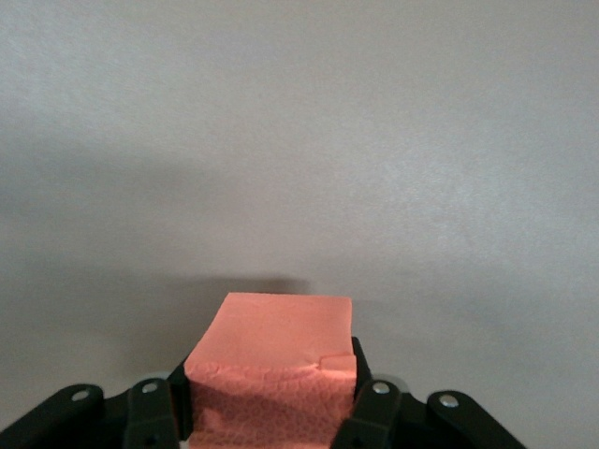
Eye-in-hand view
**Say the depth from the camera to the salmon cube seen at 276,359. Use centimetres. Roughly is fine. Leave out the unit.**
12

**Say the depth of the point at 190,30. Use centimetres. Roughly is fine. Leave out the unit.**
19

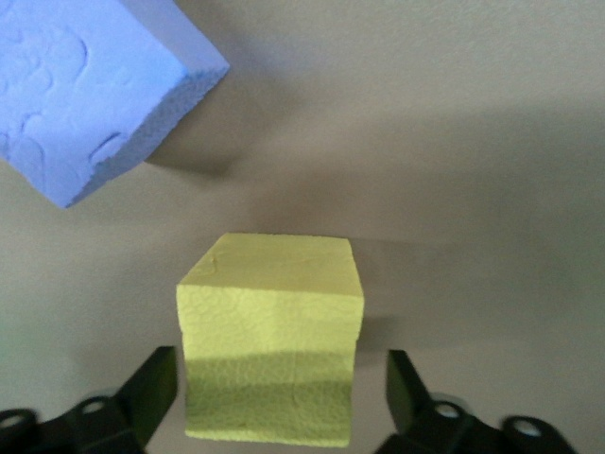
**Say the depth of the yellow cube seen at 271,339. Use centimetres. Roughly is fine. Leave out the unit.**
11

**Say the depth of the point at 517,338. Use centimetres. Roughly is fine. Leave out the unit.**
19

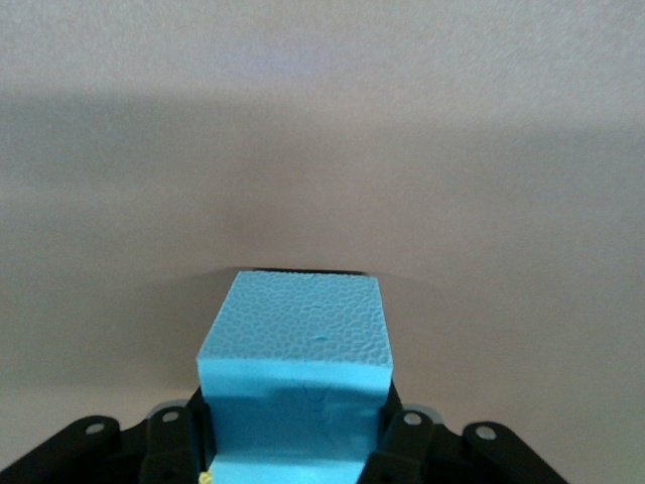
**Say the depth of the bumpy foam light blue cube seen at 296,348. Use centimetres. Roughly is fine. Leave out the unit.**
12

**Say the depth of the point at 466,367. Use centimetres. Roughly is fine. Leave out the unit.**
19

